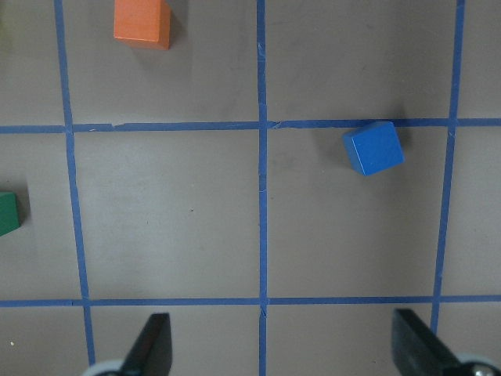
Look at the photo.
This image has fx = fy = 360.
To group a napkin with the blue block near (373, 145), which side of the photo, right or left, should it be placed on?
(A) left
(B) right
(B) right
Turn the image a quarter turn anticlockwise: which of the green cube near (9, 219) or the blue block near (373, 145) is then nearer the left-hand edge?
(A) the green cube
(B) the blue block
(B) the blue block
Would turning the camera left swing it away from or toward the blue block near (373, 145)?
(A) away from
(B) toward
(A) away from
